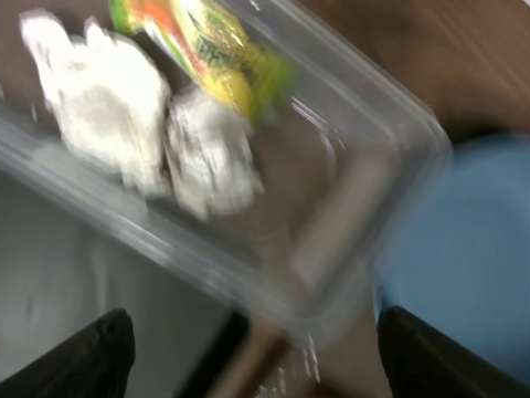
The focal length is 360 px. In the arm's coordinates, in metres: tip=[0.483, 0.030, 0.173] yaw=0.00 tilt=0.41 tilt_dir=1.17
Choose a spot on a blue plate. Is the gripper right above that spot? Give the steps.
Blue plate: at (491, 266)
Where the gripper would land: (211, 225)
Offset right in the image ≈ 0.241 m
Offset up in the image ≈ -0.039 m
Image right, in the arm's axes = (cos(yaw), sin(yaw)) = (cos(0.00), sin(0.00)) = (1.000, 0.000)
Image up, in the arm's axes = (-sin(yaw), cos(yaw)) = (0.000, 1.000)
Move = offset right · image right + offset up · image up = 0.241 · (1.000, 0.000) + (-0.039) · (0.000, 1.000) = (0.241, -0.039) m
Goal = tip + move = (0.483, 0.030) + (0.241, -0.039) = (0.724, -0.009) m
Length of the move = √(0.241² + (-0.039)²) = 0.244 m
Lined up (within 0.02 m)? 0.244 ≥ 0.02, so no
